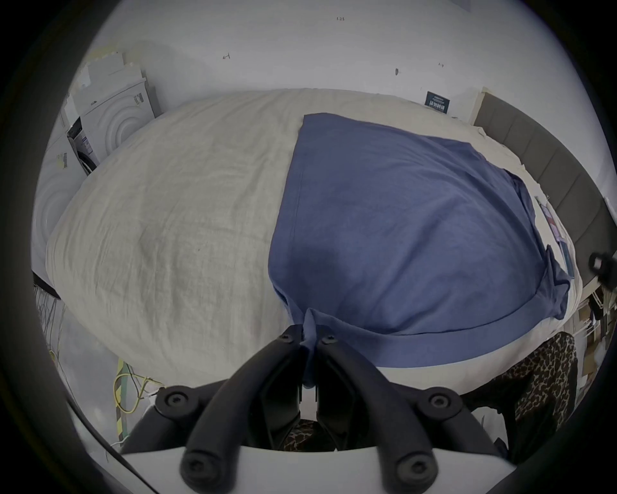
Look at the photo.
nearest pick (pixel column 380, row 101, pixel column 288, row 106)	Pixel column 288, row 106.
nearest pick (pixel column 372, row 145, pixel column 397, row 274)	Pixel column 397, row 274.
nearest pick (pixel column 349, row 122, pixel column 214, row 363)	Pixel column 214, row 363.
pixel column 188, row 163 camera depth	256 millimeters.
